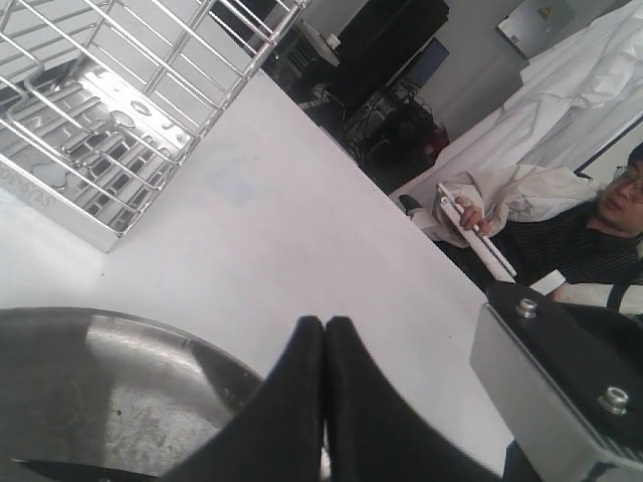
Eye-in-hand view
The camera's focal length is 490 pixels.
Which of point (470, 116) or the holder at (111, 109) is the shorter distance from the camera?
That's the holder at (111, 109).
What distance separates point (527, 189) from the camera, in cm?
Depth: 107.5 centimetres.
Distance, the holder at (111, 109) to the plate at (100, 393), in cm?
Somewhere around 25.3 centimetres.
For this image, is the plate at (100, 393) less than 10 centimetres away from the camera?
no
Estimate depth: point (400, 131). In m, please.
About 3.600 metres from the camera.
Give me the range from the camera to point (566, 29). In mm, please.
It's about 3197 millimetres away.
